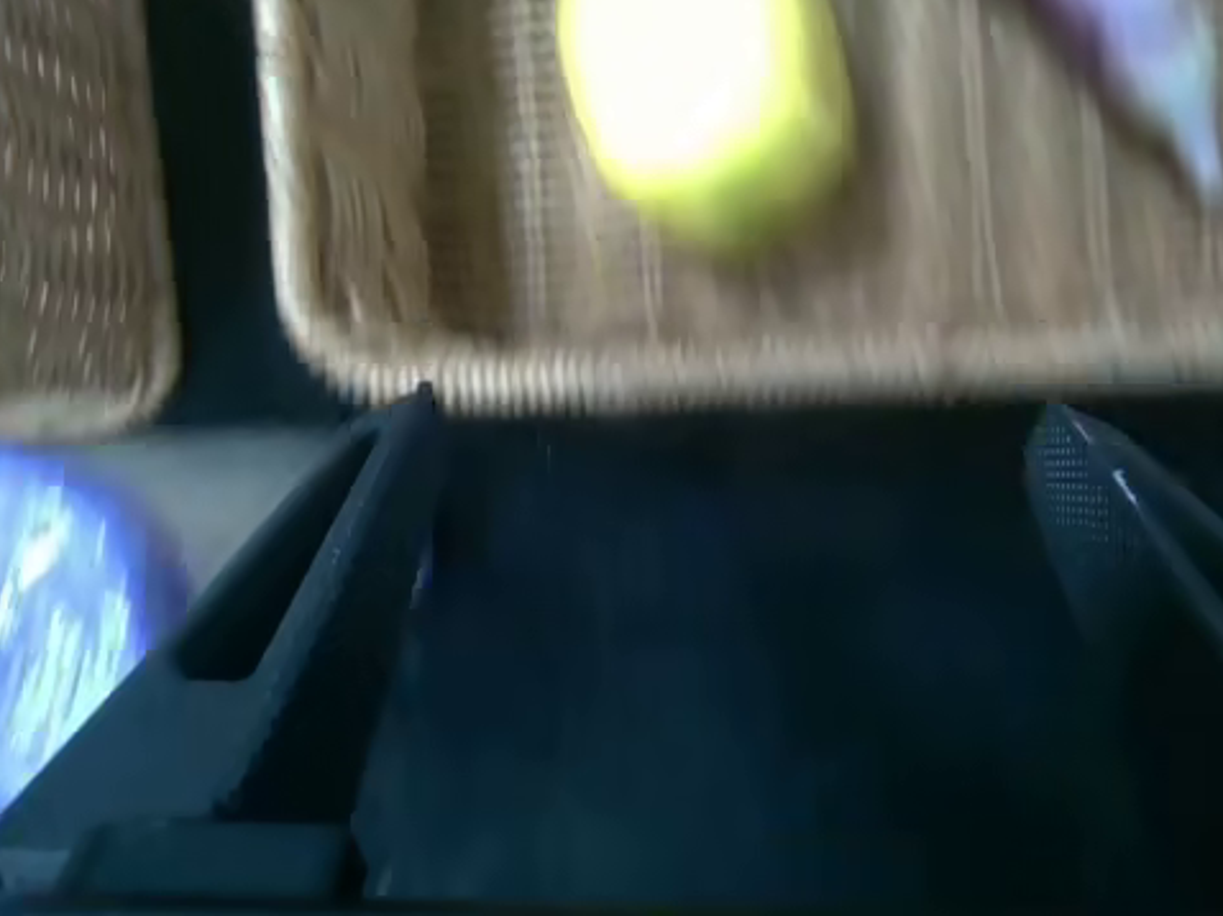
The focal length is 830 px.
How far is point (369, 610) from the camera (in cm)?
9.5
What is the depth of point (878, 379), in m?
0.161
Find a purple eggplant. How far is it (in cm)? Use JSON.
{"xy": [1142, 37], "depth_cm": 18.3}
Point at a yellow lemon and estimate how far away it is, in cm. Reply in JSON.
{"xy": [704, 72], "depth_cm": 16.5}
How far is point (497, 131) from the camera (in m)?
0.229
